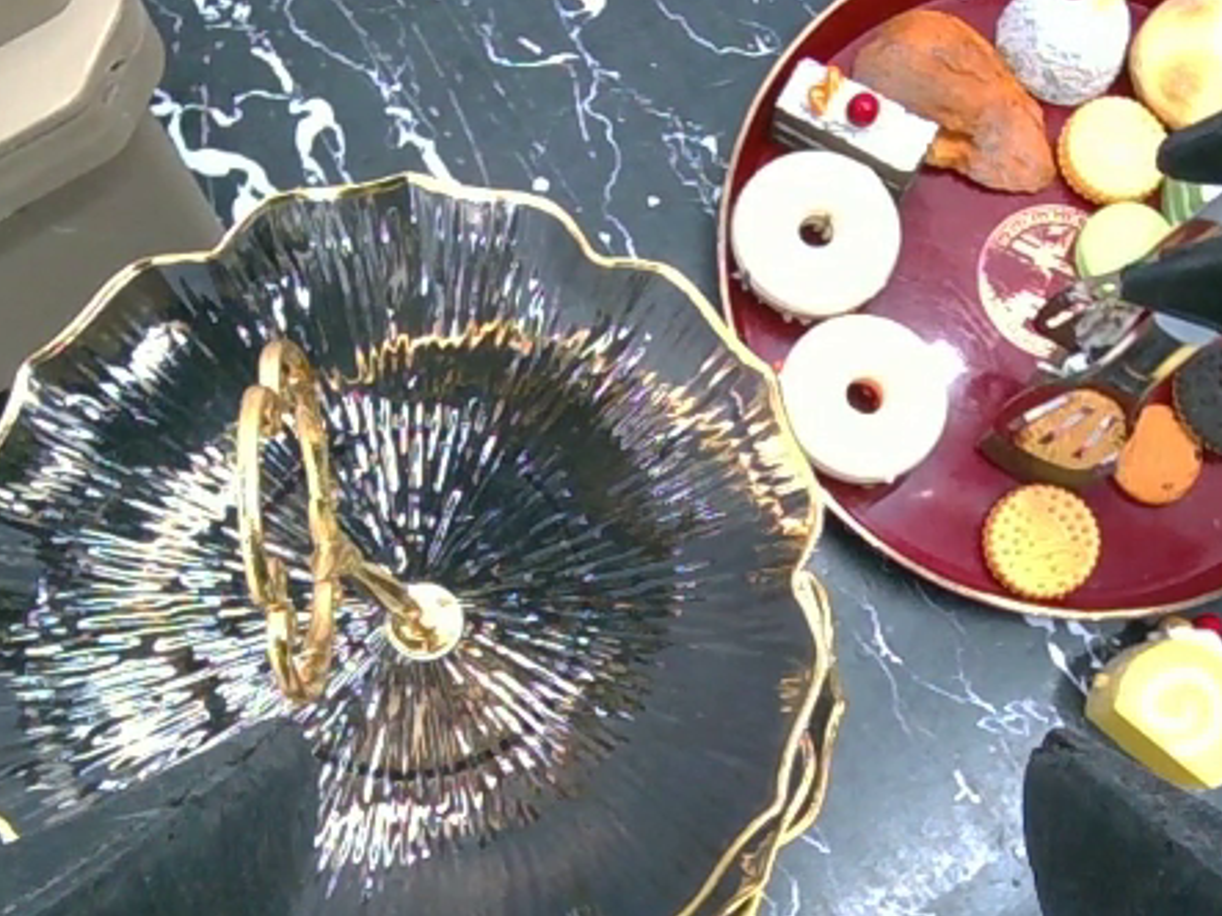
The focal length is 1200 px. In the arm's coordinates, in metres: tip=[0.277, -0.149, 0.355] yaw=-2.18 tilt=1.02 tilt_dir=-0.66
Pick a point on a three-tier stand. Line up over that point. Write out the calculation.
Three-tier stand: at (558, 613)
Where the gripper would land: (631, 746)
Error right in the image ≈ -0.015 m
Error up in the image ≈ 0.029 m
Image right, in the arm's axes = (cos(yaw), sin(yaw)) = (cos(-2.18), sin(-2.18)) = (-0.572, -0.820)
Image up, in the arm's axes = (-sin(yaw), cos(yaw)) = (0.820, -0.572)
Move = error right * image right + error up * image up = -0.015 * (-0.572, -0.820) + 0.029 * (0.820, -0.572) = (0.032, -0.004) m
Target = tip + move = (0.277, -0.149) + (0.032, -0.004) = (0.309, -0.153) m
Distance to move = sqrt(0.032^2 + (-0.004)^2) = 0.032 m
Lined up already (within 0.02 m)? 0.032 >= 0.02, so no
